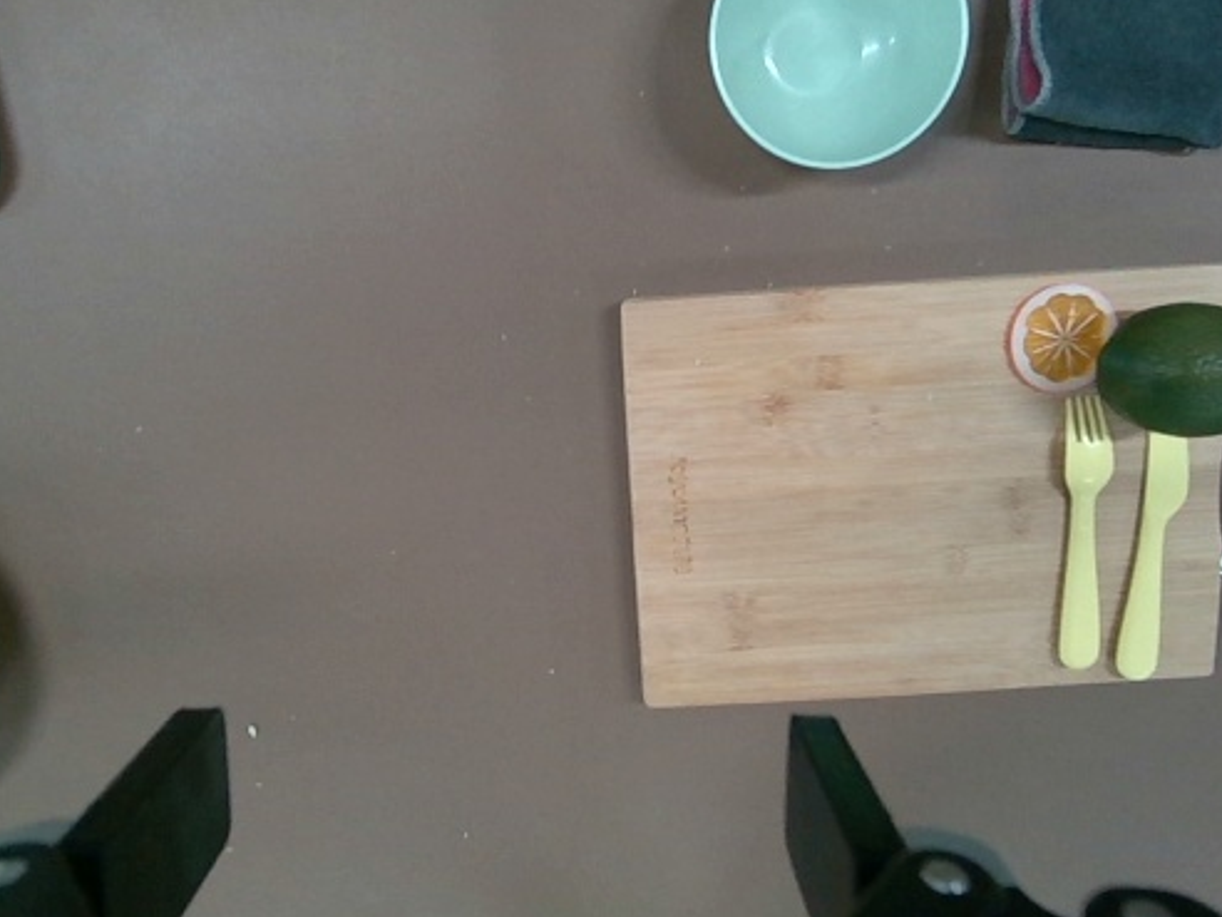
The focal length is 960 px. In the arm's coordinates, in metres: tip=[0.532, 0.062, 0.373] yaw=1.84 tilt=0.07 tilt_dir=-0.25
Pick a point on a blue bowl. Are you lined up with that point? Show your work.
Blue bowl: pixel (840, 23)
Going straight down, the gripper lands at: (578, 376)
Gap right in the picture ≈ 0.133 m
Gap up in the picture ≈ 0.180 m
Picture right, in the arm's axes = (cos(yaw), sin(yaw)) = (cos(1.84), sin(1.84)) = (-0.266, 0.964)
Picture up, in the arm's axes = (-sin(yaw), cos(yaw)) = (-0.964, -0.266)
Move = gap right × picture right + gap up × picture up = 0.133 × (-0.266, 0.964) + 0.180 × (-0.964, -0.266) = (-0.209, 0.080) m
Target = tip + move = (0.532, 0.062) + (-0.209, 0.080) = (0.323, 0.142) m
Length of the move = √((-0.209)² + 0.080²) = 0.224 m
Lined up (within 0.02 m)? 0.224 ≥ 0.02, so no
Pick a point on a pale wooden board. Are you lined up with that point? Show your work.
Pale wooden board: pixel (848, 490)
Going straight down, the gripper lands at: (578, 376)
Gap right in the picture ≈ 0.148 m
Gap up in the picture ≈ -0.063 m
Picture right, in the arm's axes = (cos(yaw), sin(yaw)) = (cos(1.84), sin(1.84)) = (-0.266, 0.964)
Picture up, in the arm's axes = (-sin(yaw), cos(yaw)) = (-0.964, -0.266)
Move = gap right × picture right + gap up × picture up = 0.148 × (-0.266, 0.964) + (-0.063) × (-0.964, -0.266) = (0.021, 0.159) m
Target = tip + move = (0.532, 0.062) + (0.021, 0.159) = (0.553, 0.221) m
Length of the move = √(0.021² + 0.159²) = 0.160 m
Lined up (within 0.02 m)? 0.160 ≥ 0.02, so no
